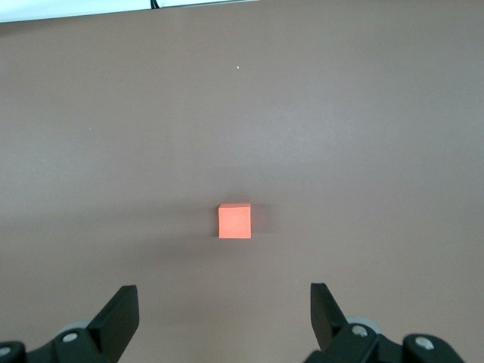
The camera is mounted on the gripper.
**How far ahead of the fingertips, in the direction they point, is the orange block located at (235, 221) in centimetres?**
39.1

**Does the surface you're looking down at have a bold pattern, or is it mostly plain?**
Mostly plain

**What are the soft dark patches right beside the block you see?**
Its shadows on the surface

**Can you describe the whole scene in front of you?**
I see a small orange block sitting by itself on a plain grey-brown surface. The two dark fingers of my gripper show at the bottom corners, and a bright pale strip is visible at the top left.

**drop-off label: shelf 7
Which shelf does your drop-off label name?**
Shelf 7

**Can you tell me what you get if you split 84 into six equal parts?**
Each part would be 14.

